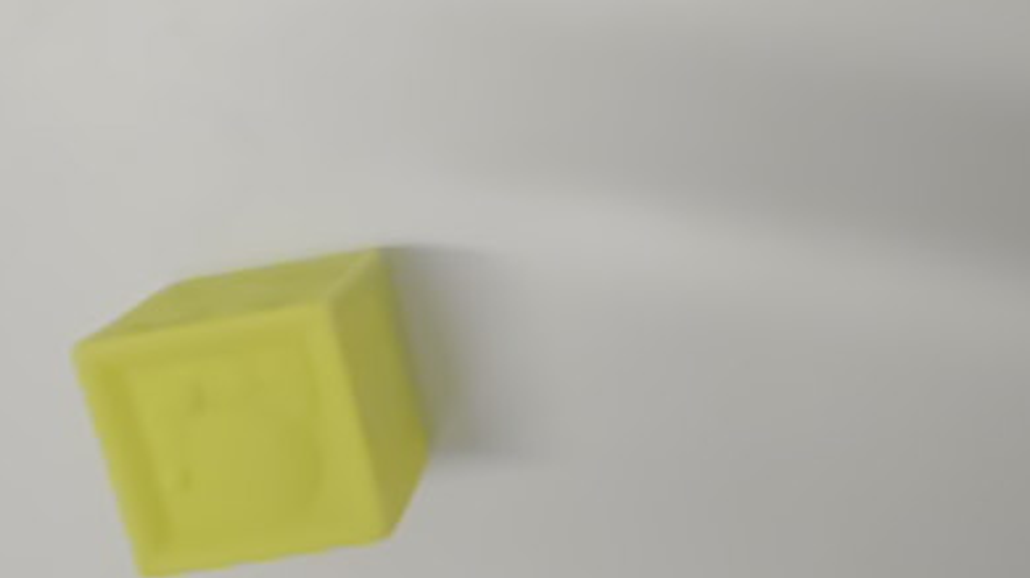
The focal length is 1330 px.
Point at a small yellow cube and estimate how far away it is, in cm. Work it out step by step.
Pixel: (249, 391)
Edge pixels: (103, 446), (411, 384)
Span in the image = √((411 - 103)² + (446 - 384)²) = 314 px
Actual span ≈ 6.9 cm
Depth = focal length · actual span / span in the image = 1330 · 6.9 / 314 = 29.2 cm
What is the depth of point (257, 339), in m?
0.280
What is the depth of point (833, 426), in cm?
33.9
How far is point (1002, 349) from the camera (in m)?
0.334
